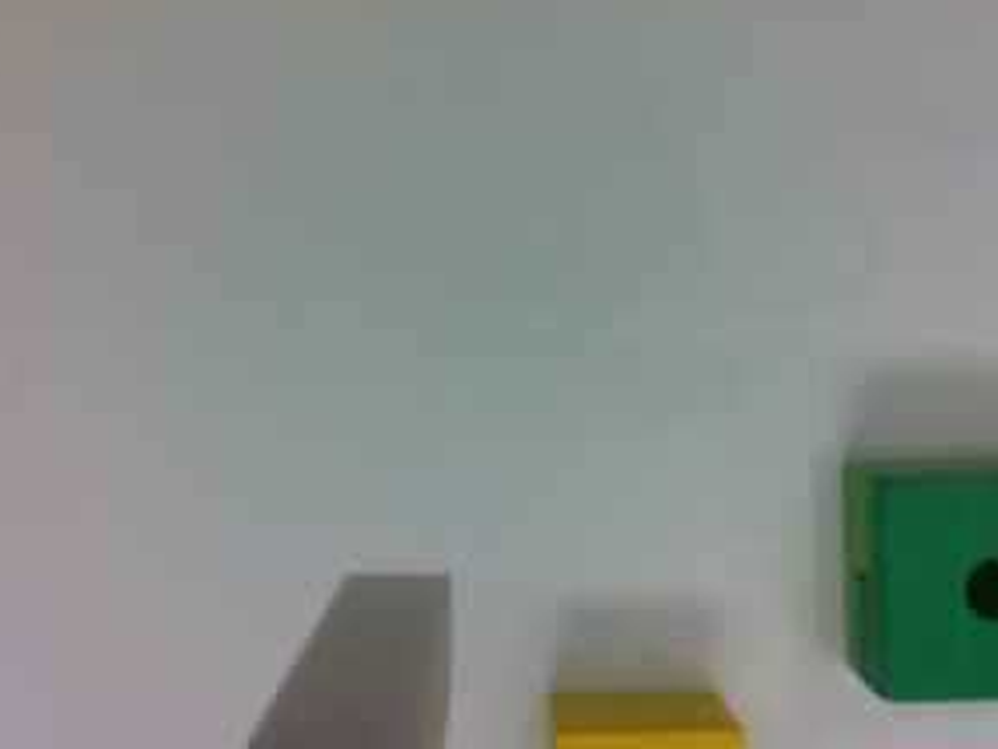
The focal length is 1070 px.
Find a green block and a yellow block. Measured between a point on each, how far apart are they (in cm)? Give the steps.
Green block: pixel (954, 575), depth ≈ 26.5 cm
Yellow block: pixel (646, 715), depth ≈ 27.7 cm
Offset in the image plane ≈ 8.3 cm
Depth offset = 27.7 - 26.5 = 1.2 cm
Distance = √(offset in the image plane² + depth offset²) = √(8.3² + 1.2²) = 8.4 cm
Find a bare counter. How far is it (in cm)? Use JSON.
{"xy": [467, 260], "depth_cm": 29.2}
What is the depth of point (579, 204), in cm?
29.2
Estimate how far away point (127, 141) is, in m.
0.29
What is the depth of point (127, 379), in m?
0.29
